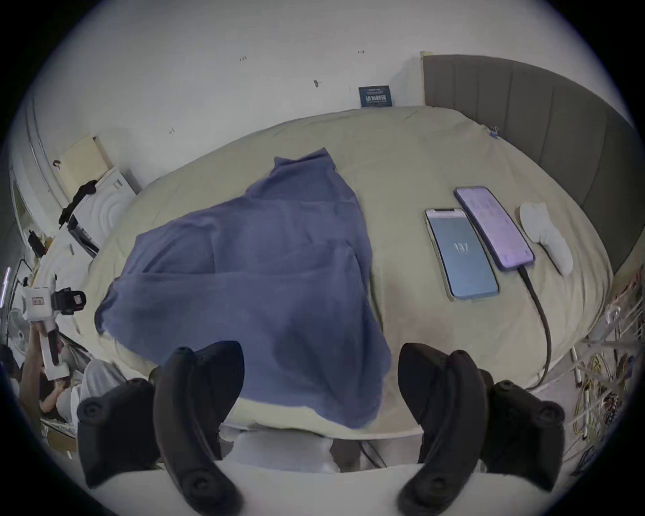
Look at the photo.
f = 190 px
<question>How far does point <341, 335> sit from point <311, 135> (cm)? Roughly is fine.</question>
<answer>Roughly 60 centimetres.</answer>
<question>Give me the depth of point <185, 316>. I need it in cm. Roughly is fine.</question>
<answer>Roughly 22 centimetres.</answer>
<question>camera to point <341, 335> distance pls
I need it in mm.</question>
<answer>Roughly 172 millimetres.</answer>
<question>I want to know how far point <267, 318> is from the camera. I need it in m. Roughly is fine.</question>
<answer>Roughly 0.20 metres.</answer>
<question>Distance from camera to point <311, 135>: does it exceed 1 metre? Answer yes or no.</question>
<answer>No.</answer>
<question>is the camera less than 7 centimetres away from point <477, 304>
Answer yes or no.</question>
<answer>No.</answer>
